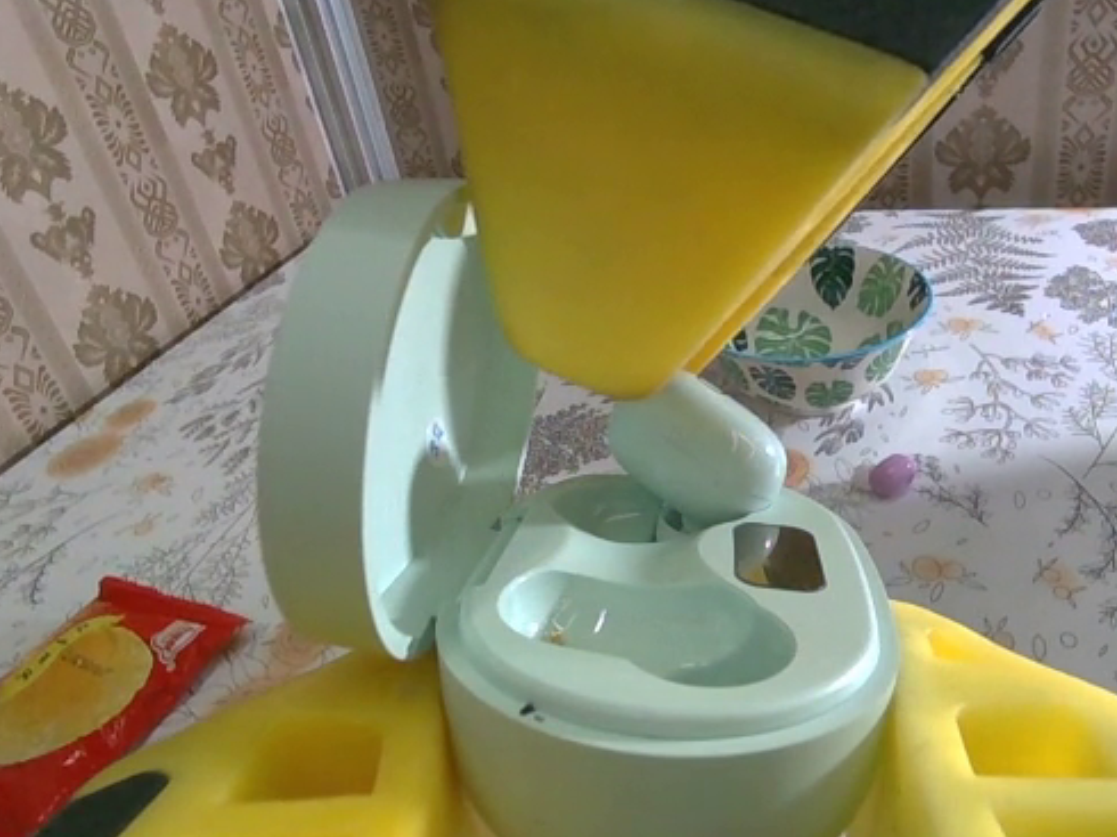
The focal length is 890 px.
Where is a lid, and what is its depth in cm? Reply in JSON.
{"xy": [388, 258], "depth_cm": 6.1}
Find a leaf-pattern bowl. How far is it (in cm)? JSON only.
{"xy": [819, 375], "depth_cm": 40.6}
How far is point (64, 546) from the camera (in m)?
0.44
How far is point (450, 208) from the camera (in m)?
0.07
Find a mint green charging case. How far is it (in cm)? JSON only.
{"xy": [666, 683], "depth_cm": 6.3}
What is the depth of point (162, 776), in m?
0.06
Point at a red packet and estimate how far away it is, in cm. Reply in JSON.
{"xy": [85, 699], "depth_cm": 33.3}
